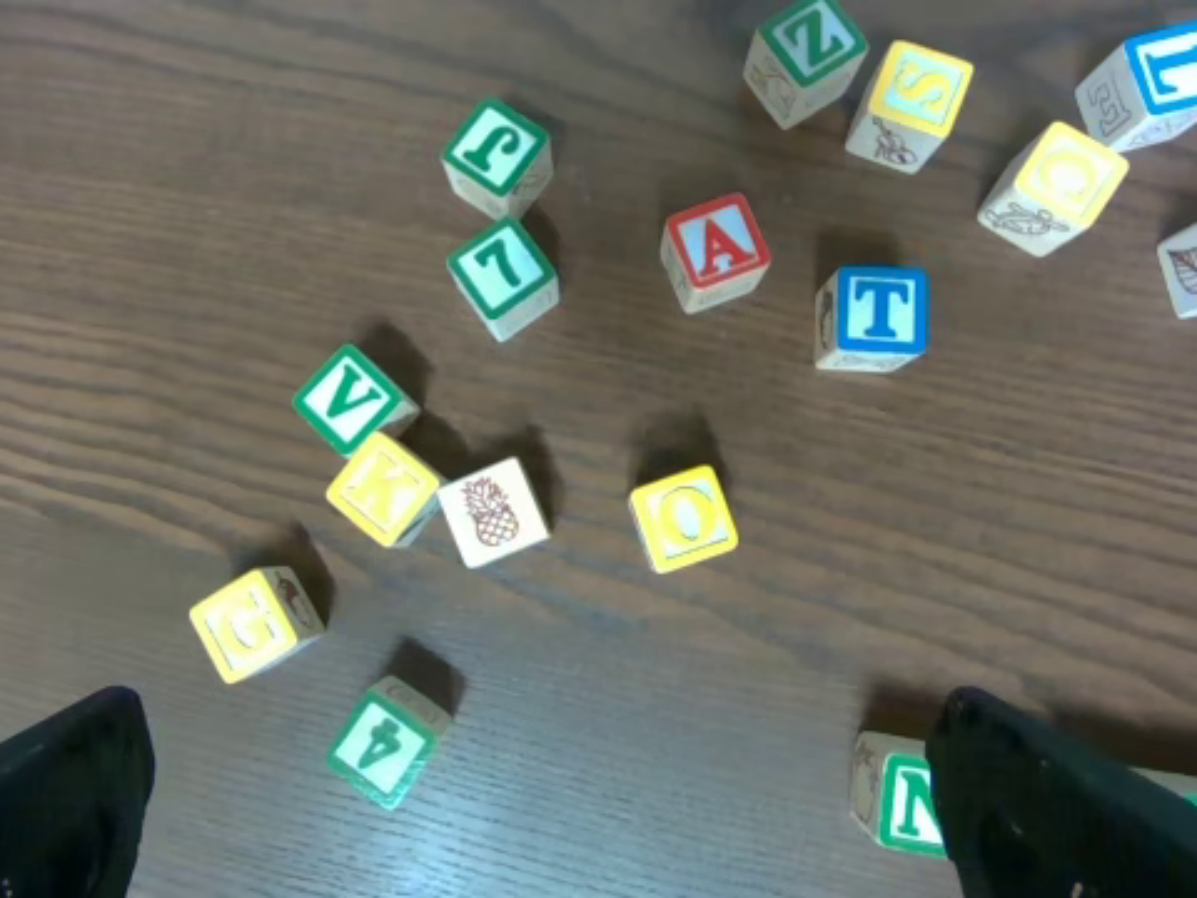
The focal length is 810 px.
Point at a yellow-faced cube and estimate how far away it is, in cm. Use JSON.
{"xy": [679, 507], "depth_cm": 27.5}
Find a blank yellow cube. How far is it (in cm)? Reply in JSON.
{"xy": [258, 622], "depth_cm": 28.0}
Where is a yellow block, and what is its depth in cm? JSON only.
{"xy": [921, 76], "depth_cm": 28.6}
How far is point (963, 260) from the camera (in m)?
0.31
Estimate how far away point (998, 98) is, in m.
0.31
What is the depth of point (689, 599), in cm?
30.0
